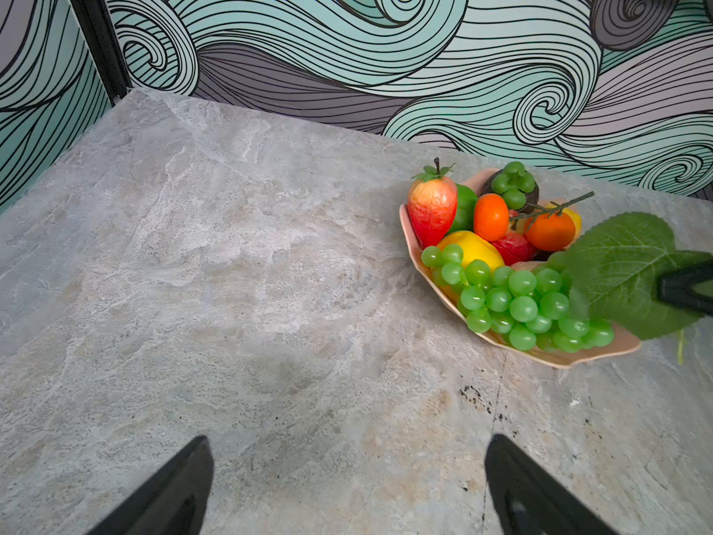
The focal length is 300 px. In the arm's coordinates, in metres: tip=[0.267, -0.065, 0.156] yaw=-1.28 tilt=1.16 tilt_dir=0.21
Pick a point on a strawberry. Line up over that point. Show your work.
Strawberry: at (431, 205)
Going straight down, the gripper lands at: (307, 500)
Gap right in the image ≈ 0.095 m
Gap up in the image ≈ 0.210 m
Image right, in the arm's axes = (cos(yaw), sin(yaw)) = (cos(-1.28), sin(-1.28)) = (0.287, -0.958)
Image up, in the arm's axes = (-sin(yaw), cos(yaw)) = (0.958, 0.287)
Move = gap right × image right + gap up × image up = 0.095 × (0.287, -0.958) + 0.210 × (0.958, 0.287) = (0.228, -0.031) m
Goal = tip + move = (0.267, -0.065) + (0.228, -0.031) = (0.495, -0.096) m
Length of the move = √(0.228² + (-0.031)²) = 0.230 m
Lined up before moving (within 0.02 m)? 0.230 ≥ 0.02, so no
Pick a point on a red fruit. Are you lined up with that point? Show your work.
Red fruit: at (514, 246)
Going straight down, the gripper lands at: (307, 500)
Gap right in the image ≈ 0.193 m
Gap up in the image ≈ 0.197 m
Image right, in the arm's axes = (cos(yaw), sin(yaw)) = (cos(-1.28), sin(-1.28)) = (0.287, -0.958)
Image up, in the arm's axes = (-sin(yaw), cos(yaw)) = (0.958, 0.287)
Move = gap right × image right + gap up × image up = 0.193 × (0.287, -0.958) + 0.197 × (0.958, 0.287) = (0.244, -0.128) m
Goal = tip + move = (0.267, -0.065) + (0.244, -0.128) = (0.511, -0.193) m
Length of the move = √(0.244² + (-0.128)²) = 0.276 m
Lined up (within 0.02 m)? 0.276 ≥ 0.02, so no
